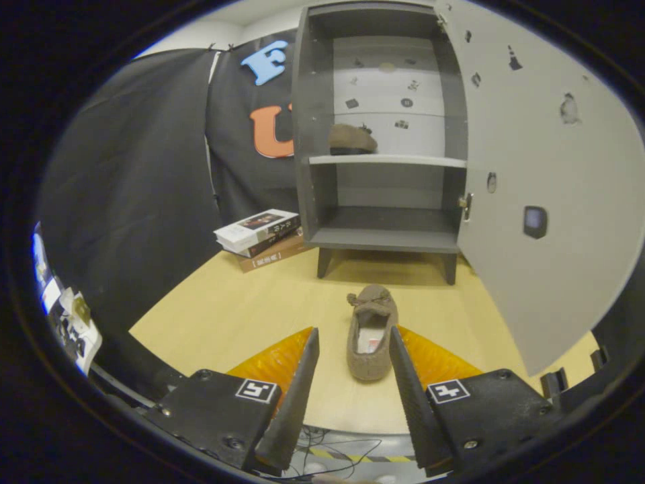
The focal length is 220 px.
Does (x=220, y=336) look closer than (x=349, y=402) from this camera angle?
No

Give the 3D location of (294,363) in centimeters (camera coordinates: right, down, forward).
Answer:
(-1.7, 7.3, 9.6)

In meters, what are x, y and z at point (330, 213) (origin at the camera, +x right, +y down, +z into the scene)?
(0.022, -0.099, 0.652)

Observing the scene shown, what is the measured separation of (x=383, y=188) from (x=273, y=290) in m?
0.49

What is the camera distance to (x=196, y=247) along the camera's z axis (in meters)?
0.93

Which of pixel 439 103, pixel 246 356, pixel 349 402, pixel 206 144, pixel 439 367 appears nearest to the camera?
pixel 439 367

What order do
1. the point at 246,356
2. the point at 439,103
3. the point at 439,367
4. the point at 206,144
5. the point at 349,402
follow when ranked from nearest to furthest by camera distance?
the point at 439,367 → the point at 349,402 → the point at 246,356 → the point at 439,103 → the point at 206,144

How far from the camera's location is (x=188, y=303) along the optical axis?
49.0cm

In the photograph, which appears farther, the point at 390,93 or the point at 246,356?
the point at 390,93

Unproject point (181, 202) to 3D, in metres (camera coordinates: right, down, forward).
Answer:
(-0.655, -0.203, 0.822)

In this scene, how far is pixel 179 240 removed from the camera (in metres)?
0.85

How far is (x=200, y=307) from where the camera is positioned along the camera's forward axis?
47.7 centimetres

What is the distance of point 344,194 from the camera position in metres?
0.71

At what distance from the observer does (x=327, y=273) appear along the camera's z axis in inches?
24.33

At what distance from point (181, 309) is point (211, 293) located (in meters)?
0.11

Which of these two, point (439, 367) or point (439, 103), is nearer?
point (439, 367)

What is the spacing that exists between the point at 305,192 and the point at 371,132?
32.7 centimetres

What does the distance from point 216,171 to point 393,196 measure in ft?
2.80

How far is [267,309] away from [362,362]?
0.941 ft

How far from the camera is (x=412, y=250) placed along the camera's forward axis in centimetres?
45.4

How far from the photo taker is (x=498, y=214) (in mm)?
242

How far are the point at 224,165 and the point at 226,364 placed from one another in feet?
3.12

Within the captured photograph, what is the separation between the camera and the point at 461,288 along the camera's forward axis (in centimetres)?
47.7
